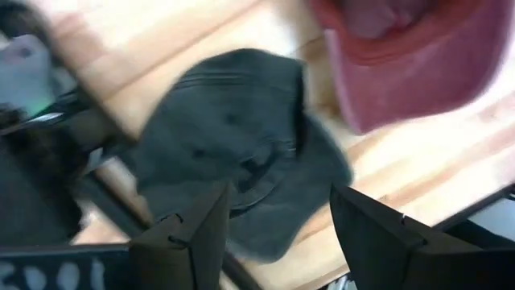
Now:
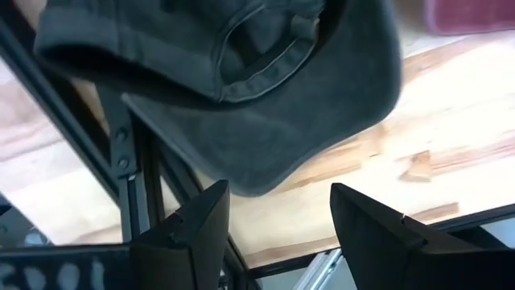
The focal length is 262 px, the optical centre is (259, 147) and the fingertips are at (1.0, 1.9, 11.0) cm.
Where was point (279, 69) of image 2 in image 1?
[275, 175]
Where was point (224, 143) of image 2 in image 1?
[251, 233]
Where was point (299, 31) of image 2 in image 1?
[283, 153]
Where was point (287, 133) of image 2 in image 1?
[289, 209]
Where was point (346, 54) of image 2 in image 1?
[314, 158]
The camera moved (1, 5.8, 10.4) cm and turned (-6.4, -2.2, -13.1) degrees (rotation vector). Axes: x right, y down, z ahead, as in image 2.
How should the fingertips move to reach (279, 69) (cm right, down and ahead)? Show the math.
Same point in image 1: (275, 175)
Lens distortion: small
With the camera's turn undone = (275, 175) rotated by (6.4, 2.2, 13.1) degrees = (281, 150)
Disparity in y = 150 − 69 = 81 px
Pixels from centre = 150 − 147 = 3 px
Depth = (focal length × move down − pixels from centre × move ahead) ÷ disparity = (262 × 5.8 − 3 × 10.4) ÷ 81 = (1519.6 − 31.2) ÷ 81 = 1488.4 ÷ 81 = 18.4 cm
Right of the camera = (x − centre x) × depth ÷ focal length = (279 − 259) × 18.4 ÷ 262 = 1.4 cm
Down from the camera = (y − centre y) × depth ÷ focal length = (69 − 147) × 18.4 ÷ 262 = -5.5 cm
Offset = (right, down, depth) − fingertips = (1.4, -5.5, 18.4) − (1.0, 1.9, 11.0) = (0.4, -7.4, 7.4) cm
Between the fingers? no
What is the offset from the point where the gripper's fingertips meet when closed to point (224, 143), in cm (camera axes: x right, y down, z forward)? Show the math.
Same point in image 1: (251, 233)
Lens distortion: small
With the camera's turn undone = (251, 233) rotated by (6.4, 2.2, 13.1) degrees = (246, 199)
Disparity in y = 199 − 143 = 56 px
Pixels from centre = 199 − 147 = 52 px
Depth = (focal length × move down − pixels from centre × move ahead) ÷ disparity = (262 × 5.8 − 52 × 10.4) ÷ 56 = (1519.6 − 540.8) ÷ 56 = 978.8 ÷ 56 = 17.5 cm
Right of the camera = (x − centre x) × depth ÷ focal length = (224 − 259) × 17.5 ÷ 262 = -2.3 cm
Down from the camera = (y − centre y) × depth ÷ focal length = (143 − 147) × 17.5 ÷ 262 = -0.3 cm
Offset = (right, down, depth) − fingertips = (-2.3, -0.3, 17.5) − (1.0, 1.9, 11.0) = (-3.3, -2.2, 6.5) cm
Between the fingers? no
